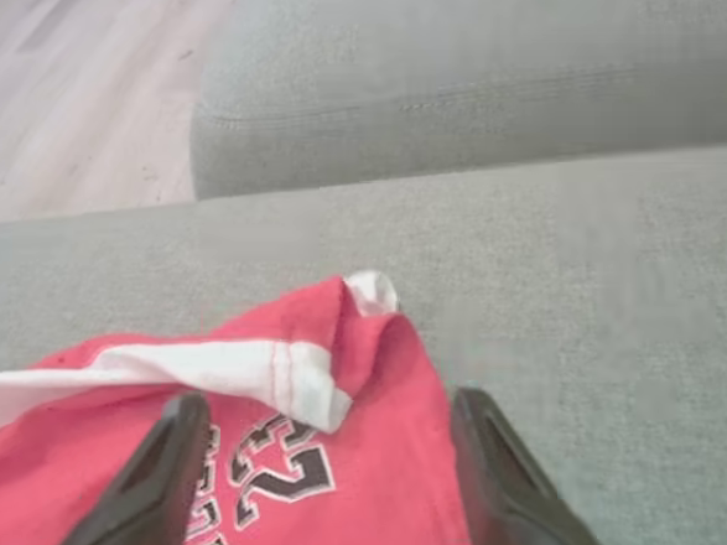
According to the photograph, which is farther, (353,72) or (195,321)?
(353,72)

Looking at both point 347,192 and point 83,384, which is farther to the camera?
point 347,192

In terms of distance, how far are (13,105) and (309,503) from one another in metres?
1.498

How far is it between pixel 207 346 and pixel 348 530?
6.9 cm

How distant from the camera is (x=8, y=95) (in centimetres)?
140.4

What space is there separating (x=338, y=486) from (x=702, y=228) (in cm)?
15.8

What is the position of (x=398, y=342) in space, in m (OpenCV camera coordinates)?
(0.010, 0.021, 0.186)

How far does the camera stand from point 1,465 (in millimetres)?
190

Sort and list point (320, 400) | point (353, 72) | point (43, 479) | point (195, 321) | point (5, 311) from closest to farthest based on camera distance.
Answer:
point (320, 400) < point (43, 479) < point (195, 321) < point (5, 311) < point (353, 72)

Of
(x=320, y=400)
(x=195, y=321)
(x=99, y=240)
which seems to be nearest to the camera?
(x=320, y=400)

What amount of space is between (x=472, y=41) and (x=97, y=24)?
1.422 metres

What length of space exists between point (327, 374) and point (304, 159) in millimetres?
275

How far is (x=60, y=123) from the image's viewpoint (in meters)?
1.247

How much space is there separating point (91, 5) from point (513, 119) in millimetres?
1600

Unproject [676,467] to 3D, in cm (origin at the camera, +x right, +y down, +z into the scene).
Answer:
(8.1, 5.1, 15.8)

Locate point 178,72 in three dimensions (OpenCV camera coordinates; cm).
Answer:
(-36.8, -39.3, 124.9)

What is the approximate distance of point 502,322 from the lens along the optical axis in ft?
0.673

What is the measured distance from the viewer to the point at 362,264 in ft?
0.805

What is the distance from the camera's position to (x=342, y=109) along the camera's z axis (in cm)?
40.6

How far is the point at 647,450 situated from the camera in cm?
16.3

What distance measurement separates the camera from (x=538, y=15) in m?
0.385

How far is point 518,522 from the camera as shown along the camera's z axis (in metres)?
0.078

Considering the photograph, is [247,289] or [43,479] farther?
[247,289]
